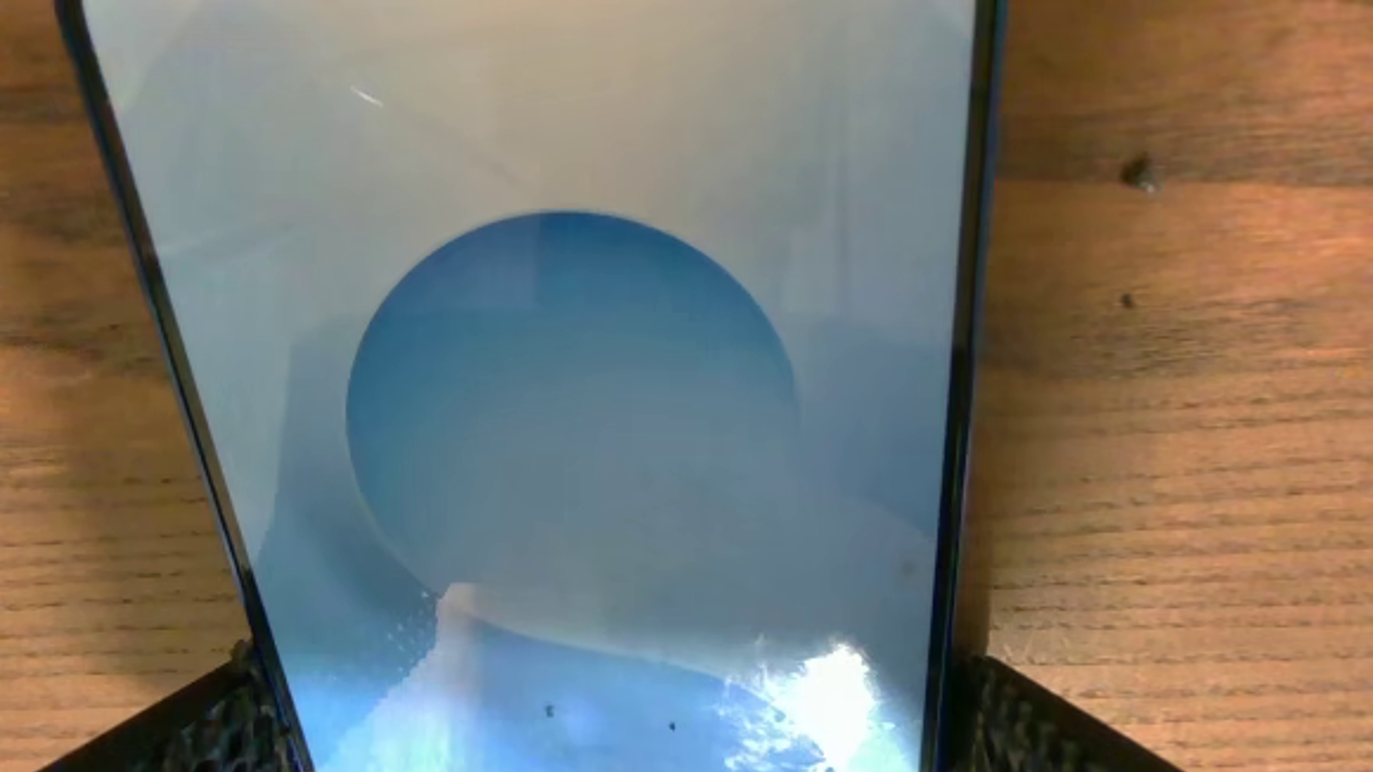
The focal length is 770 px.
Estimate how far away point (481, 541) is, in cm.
8.7
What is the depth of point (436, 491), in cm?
8.5
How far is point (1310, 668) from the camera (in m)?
0.09
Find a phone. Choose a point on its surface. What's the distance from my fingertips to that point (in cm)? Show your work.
Where the fingertips would meet: pixel (614, 699), depth ≈ 9.5 cm
Phone: pixel (559, 240), depth ≈ 7.5 cm
Ahead = object depth − fingertip depth = 7.5 − 9.5 = -2.0 cm
Right of the fingertips ≈ -0.5 cm
Down from the fingertips ≈ -5.2 cm
Distance = √(ahead² + right² + down²) = √((-2.0)² + (-0.5)² + (-5.2)²) = 5.6 cm
